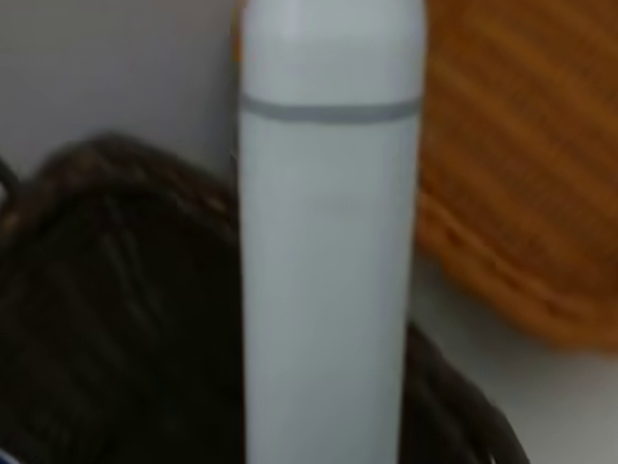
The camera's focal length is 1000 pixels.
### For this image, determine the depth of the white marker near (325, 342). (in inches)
Somewhere near 3.4 inches.

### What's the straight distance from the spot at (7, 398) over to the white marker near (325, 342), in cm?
It's about 30.1 centimeters.

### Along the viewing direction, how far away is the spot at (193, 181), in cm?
Looks like 32.7 centimeters.

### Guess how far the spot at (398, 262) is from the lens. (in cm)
About 8.6 centimeters.

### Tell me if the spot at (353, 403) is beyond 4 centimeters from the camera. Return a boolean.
True

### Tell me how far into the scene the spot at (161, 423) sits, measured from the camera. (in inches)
Depth: 14.7 inches.

